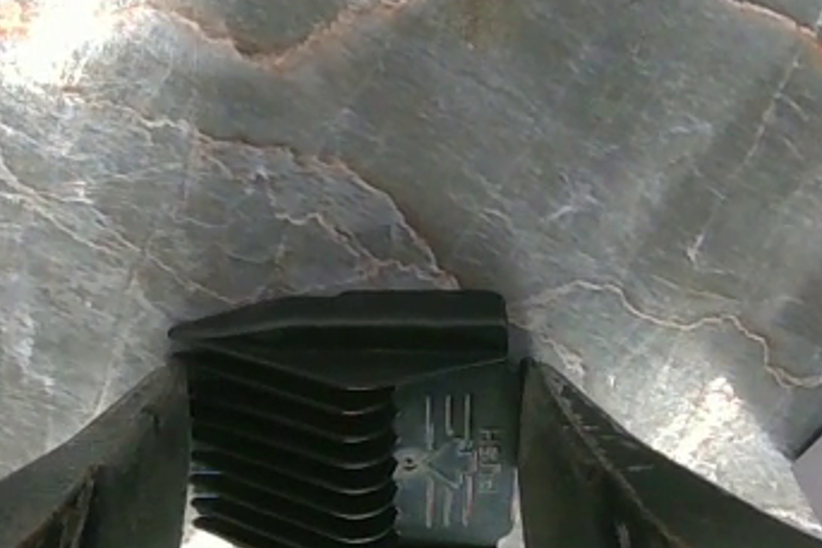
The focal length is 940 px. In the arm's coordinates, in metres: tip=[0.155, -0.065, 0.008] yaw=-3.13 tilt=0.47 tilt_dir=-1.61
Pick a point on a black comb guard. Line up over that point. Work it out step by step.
Black comb guard: pixel (355, 415)
Spot straight below the gripper: (355, 391)
Gap right in the picture ≈ 0.000 m
Gap up in the picture ≈ 0.003 m
Picture right, in the arm's axes = (cos(yaw), sin(yaw)) = (cos(-3.13), sin(-3.13)) = (-1.000, -0.012)
Picture up, in the arm's axes = (-sin(yaw), cos(yaw)) = (0.012, -1.000)
Move = gap right × picture right + gap up × picture up = 0.000 × (-1.000, -0.012) + 0.003 × (0.012, -1.000) = (0.000, -0.003) m
New position = tip + move = (0.155, -0.065) + (0.000, -0.003) = (0.155, -0.068) m
Length of the move = √(0.000² + (-0.003)²) = 0.003 m
Lined up before the move (within 0.02 m)? 0.003 < 0.02, so yes
